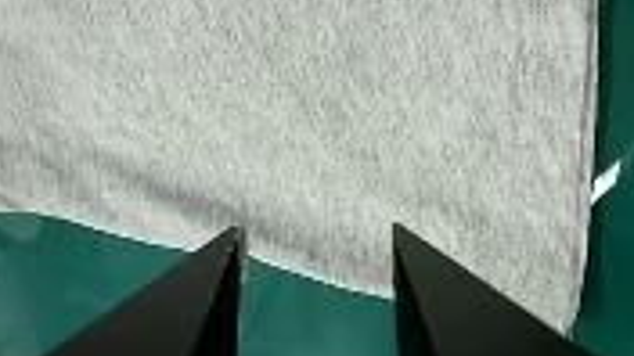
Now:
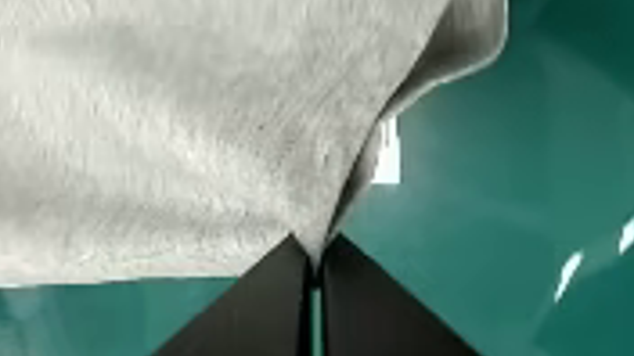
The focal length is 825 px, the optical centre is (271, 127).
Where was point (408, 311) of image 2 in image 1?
on the gripper
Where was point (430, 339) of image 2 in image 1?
on the gripper
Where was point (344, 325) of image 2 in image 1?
on the gripper
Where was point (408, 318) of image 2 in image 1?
on the gripper
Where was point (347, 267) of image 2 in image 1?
on the gripper
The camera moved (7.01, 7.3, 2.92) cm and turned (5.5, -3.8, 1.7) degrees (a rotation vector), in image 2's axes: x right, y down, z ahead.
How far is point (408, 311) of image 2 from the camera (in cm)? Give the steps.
Match in image 1: it moves with the camera, so can't triangulate
Estimated depth ≈ 12.4 cm
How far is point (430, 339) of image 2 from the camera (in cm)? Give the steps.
Match in image 1: it moves with the camera, so can't triangulate
Estimated depth ≈ 11.4 cm
